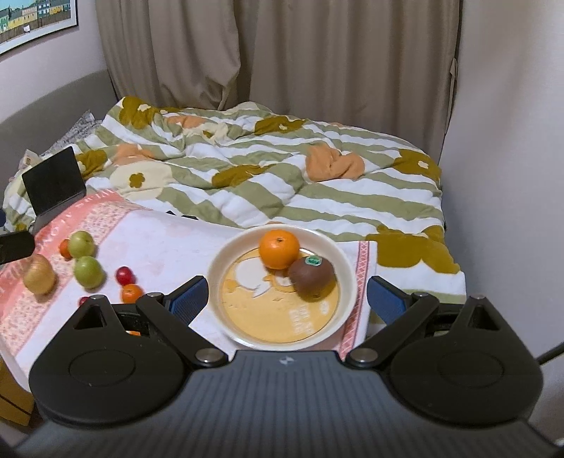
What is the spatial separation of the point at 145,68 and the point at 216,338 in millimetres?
1701

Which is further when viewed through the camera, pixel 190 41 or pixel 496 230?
pixel 190 41

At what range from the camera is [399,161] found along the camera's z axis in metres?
0.953

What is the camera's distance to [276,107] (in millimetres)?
1422

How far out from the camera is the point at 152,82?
1.376 metres

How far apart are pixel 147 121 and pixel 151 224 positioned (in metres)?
0.873

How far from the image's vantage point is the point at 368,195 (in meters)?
0.808

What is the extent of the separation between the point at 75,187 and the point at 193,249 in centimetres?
87.6

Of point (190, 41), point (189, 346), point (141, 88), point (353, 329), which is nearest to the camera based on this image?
point (189, 346)

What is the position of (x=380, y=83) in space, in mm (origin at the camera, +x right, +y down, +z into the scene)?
(482, -679, 1156)

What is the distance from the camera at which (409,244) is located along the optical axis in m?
0.525

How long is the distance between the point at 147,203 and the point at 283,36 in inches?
41.63

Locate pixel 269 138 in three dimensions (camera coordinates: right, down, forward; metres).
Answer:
(-0.067, -0.336, 1.104)

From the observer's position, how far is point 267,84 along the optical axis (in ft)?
4.351

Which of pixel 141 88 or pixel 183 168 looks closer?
pixel 183 168

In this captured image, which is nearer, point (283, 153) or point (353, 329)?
point (353, 329)

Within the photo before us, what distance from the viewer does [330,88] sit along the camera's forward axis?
1262mm

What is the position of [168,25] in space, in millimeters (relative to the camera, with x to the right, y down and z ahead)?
(-657, -1081, 1082)

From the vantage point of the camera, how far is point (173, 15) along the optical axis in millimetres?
1032

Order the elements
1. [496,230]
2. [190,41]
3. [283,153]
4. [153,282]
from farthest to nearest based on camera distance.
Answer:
[190,41]
[283,153]
[496,230]
[153,282]

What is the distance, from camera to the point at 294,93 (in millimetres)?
1354

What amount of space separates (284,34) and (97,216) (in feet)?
4.018

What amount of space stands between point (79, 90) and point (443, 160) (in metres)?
2.136
